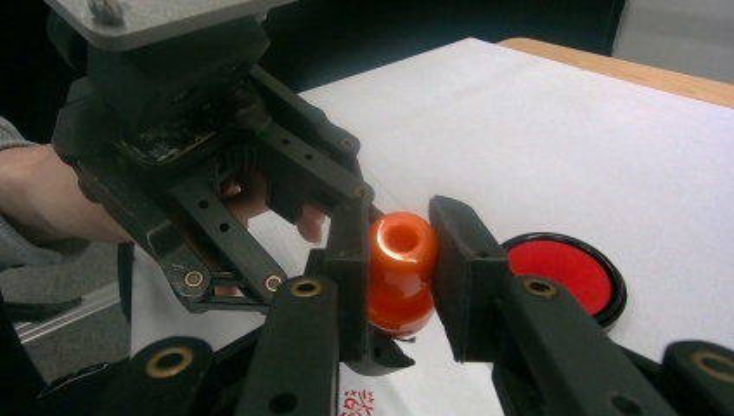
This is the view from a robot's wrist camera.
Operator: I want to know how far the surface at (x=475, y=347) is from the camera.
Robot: Roughly 2.9 in
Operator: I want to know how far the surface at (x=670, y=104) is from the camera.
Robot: Roughly 13.6 in
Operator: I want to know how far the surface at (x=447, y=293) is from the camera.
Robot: Roughly 3.1 in
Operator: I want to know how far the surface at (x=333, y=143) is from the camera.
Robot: Roughly 5.7 in
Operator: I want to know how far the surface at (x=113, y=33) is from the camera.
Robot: Roughly 2.7 in
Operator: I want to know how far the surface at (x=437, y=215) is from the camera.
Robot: Roughly 3.4 in
